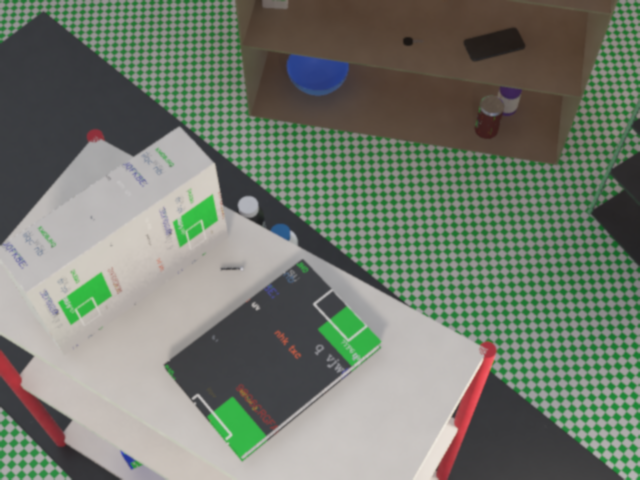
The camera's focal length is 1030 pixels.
### distance camera the book at (x=272, y=358)
Roughly is fine.
Roughly 1.0 m

### i need the depth for the spot at pixel (x=110, y=448)
Roughly is fine.
Roughly 1.5 m

### Distance of the spot at pixel (x=576, y=245) from the lens? Roughly is fine.
Roughly 2.7 m

### the camera and the spot at pixel (x=445, y=465) less than 1.9 m apart? Return a boolean.
True

### Is it the case that the spot at pixel (x=81, y=76) lies farther from the camera than the spot at pixel (x=537, y=284)? Return a boolean.
False

### Looking at this photo, what's the depth of the spot at pixel (x=185, y=334)? Roughly is fine.
Roughly 1.0 m

